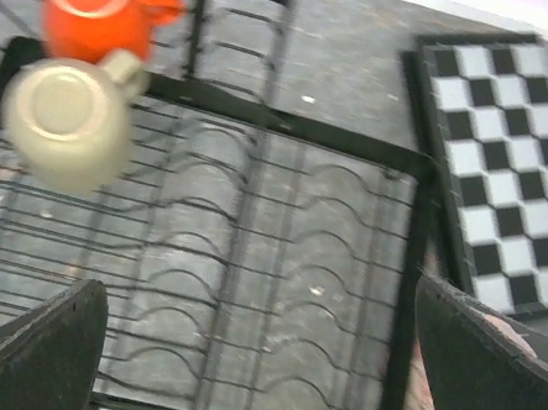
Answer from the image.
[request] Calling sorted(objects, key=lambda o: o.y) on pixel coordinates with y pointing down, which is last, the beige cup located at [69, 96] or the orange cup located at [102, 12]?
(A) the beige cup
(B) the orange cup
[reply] (A) the beige cup
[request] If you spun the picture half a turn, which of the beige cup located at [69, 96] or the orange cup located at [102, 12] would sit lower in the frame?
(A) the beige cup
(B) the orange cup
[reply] (B) the orange cup
